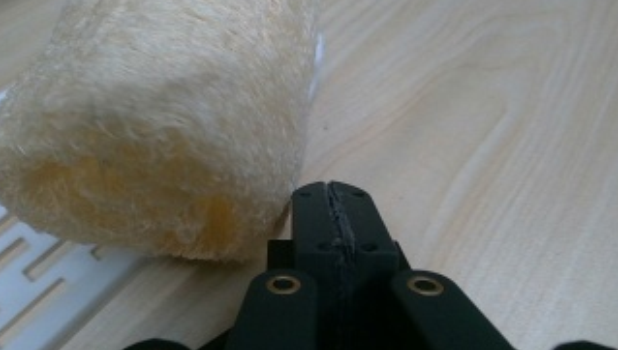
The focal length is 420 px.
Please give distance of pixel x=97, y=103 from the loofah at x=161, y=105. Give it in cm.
1.0 centimetres
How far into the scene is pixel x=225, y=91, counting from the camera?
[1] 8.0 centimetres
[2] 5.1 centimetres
1
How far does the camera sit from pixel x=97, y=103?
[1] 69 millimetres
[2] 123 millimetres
1
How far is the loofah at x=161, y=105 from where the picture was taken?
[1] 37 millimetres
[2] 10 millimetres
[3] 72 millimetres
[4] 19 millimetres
3
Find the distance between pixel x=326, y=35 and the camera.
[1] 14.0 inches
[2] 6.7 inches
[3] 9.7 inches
2
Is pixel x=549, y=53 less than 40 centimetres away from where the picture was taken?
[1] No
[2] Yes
2
